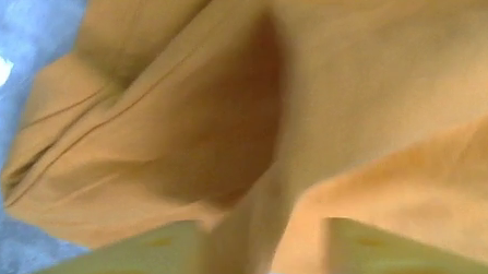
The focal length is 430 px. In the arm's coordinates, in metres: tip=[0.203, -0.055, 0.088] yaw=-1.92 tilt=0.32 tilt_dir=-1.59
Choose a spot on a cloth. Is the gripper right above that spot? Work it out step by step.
Cloth: pixel (341, 23)
Where the gripper would land: (209, 128)
Gap right in the image ~ 0.041 m
Gap up in the image ~ 0.035 m
Image right, in the arm's axes = (cos(yaw), sin(yaw)) = (cos(-1.92), sin(-1.92)) = (-0.342, -0.940)
Image up, in the arm's axes = (-sin(yaw), cos(yaw)) = (0.940, -0.342)
Move = gap right * image right + gap up * image up = 0.041 * (-0.342, -0.940) + 0.035 * (0.940, -0.342) = (0.019, -0.051) m
Target = tip + move = (0.203, -0.055) + (0.019, -0.051) = (0.222, -0.106) m
Distance to move = sqrt(0.019**2 + (-0.051)**2) = 0.054 m
Lined up (within 0.02 m)? 0.054 >= 0.02, so no
